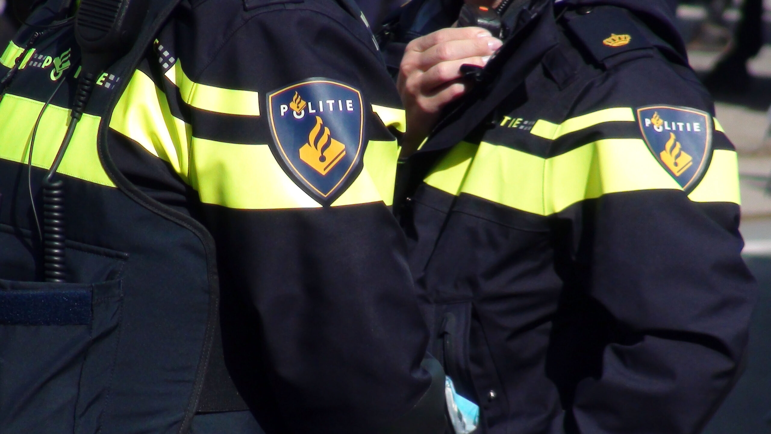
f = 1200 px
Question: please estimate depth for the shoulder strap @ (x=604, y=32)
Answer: 1052 mm

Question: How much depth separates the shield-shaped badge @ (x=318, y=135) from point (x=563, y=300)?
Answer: 178 mm

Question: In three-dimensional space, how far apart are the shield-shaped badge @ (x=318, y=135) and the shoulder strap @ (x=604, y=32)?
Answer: 313 mm

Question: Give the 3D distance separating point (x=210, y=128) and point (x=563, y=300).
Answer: 369 mm

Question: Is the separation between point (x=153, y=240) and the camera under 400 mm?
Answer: nope

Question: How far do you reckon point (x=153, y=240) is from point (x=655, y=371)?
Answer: 415 mm

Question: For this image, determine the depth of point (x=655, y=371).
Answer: 973 mm

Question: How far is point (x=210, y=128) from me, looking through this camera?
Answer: 868 mm

